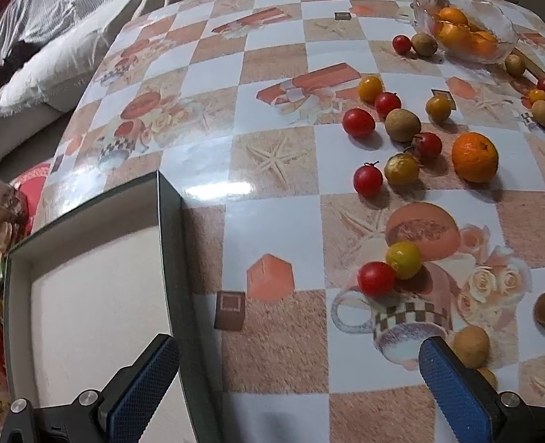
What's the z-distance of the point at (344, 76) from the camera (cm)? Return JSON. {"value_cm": 23.4}
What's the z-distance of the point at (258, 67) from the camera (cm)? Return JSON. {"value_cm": 26.0}
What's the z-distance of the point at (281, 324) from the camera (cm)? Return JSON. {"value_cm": 16.4}
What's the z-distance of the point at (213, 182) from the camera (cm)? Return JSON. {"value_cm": 21.3}
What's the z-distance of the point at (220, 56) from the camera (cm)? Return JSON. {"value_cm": 28.3}
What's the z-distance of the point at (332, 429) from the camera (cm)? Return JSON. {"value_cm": 13.3}
